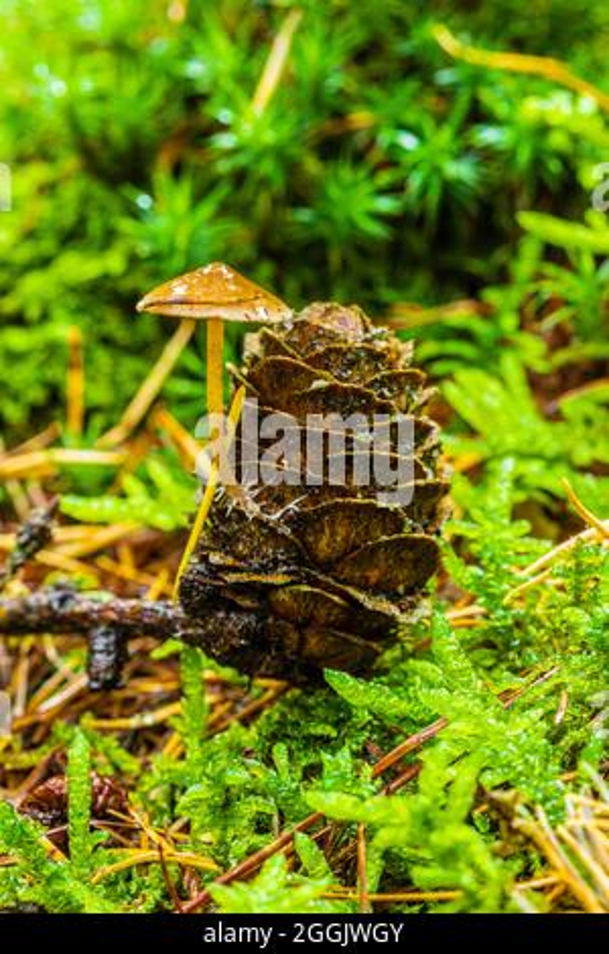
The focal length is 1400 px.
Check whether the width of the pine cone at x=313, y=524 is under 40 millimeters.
yes
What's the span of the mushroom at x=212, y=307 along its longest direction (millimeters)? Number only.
30
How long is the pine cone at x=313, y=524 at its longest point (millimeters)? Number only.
35
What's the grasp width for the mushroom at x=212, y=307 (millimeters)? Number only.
13
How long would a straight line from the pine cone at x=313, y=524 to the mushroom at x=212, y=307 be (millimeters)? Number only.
22
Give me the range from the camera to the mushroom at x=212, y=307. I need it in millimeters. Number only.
122
